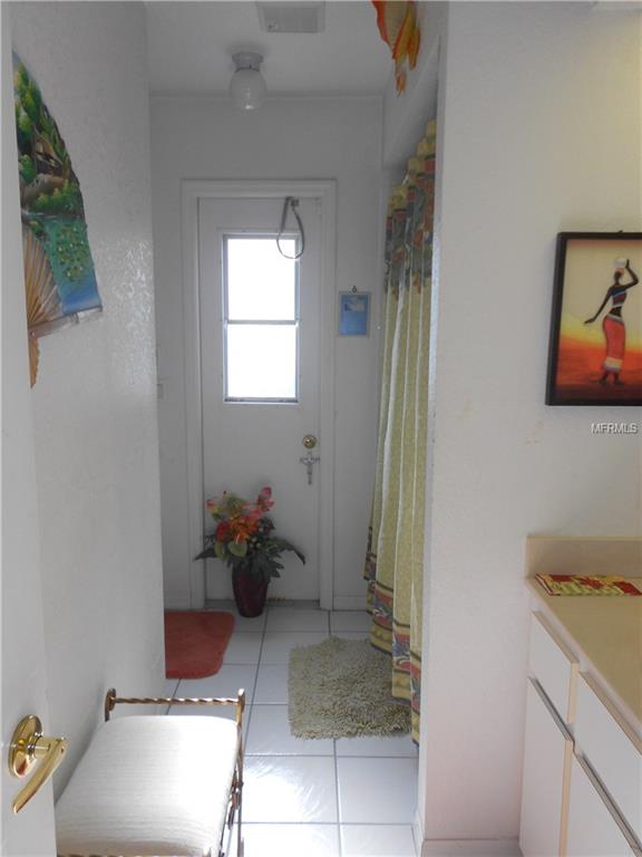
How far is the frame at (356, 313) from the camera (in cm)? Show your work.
Edge pixels: (354, 289), (353, 336)
Real span: about 22.6 cm
Span in pixels = sqrt((354 - 353)^2 + (336 - 289)^2) = 47 px
Focal length: about 640 px
Depth = focal length * real span / span in pixels = 640 * 22.6 / 47 = 307.7 cm
